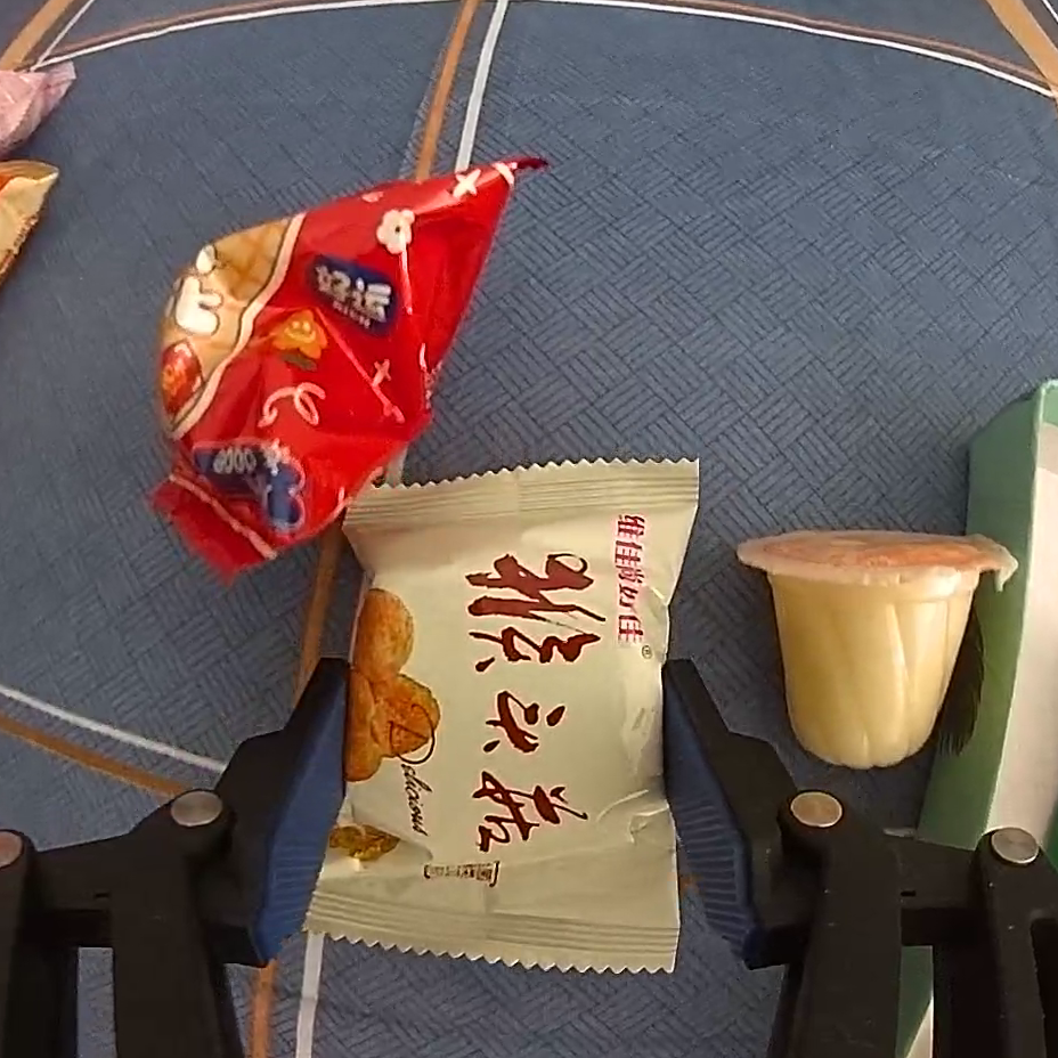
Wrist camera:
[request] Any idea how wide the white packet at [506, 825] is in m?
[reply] Roughly 0.049m
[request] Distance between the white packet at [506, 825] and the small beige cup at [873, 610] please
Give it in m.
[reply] Roughly 0.065m
